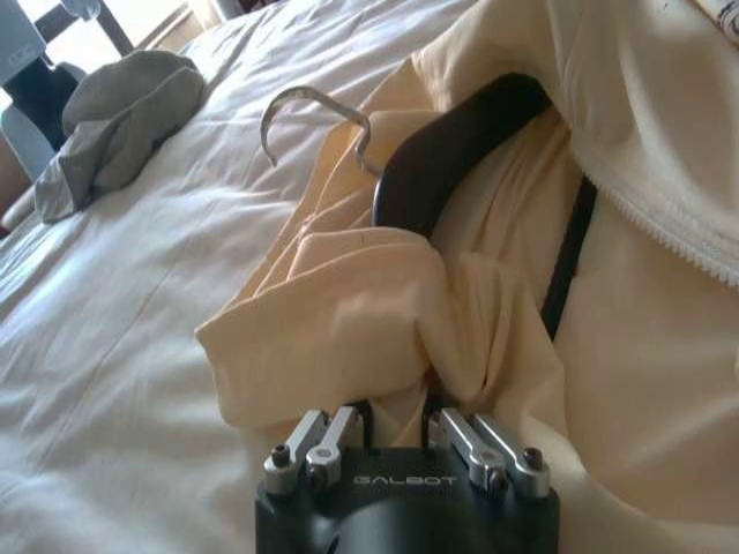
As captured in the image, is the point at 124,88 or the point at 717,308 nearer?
the point at 717,308

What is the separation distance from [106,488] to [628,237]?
365mm

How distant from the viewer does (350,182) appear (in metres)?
0.28

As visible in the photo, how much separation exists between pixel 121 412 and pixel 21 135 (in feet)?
4.13

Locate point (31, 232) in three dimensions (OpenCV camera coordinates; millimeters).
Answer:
(-839, -94, 922)

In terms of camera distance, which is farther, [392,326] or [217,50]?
[217,50]

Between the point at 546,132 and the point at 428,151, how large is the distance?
3.30 inches

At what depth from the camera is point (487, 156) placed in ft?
0.84

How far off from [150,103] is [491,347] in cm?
79.1

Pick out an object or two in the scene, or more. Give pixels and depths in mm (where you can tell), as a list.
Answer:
- clothes [345, 312]: 186 mm
- hanger [445, 156]

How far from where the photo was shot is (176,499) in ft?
0.80

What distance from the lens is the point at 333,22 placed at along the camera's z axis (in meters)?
0.59

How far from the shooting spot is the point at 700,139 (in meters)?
0.17

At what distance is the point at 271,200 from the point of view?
391 millimetres

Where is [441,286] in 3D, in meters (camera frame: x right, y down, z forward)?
(0.034, 0.001, 0.186)

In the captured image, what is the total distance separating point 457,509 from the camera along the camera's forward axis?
10.9cm

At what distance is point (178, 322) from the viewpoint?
346 millimetres
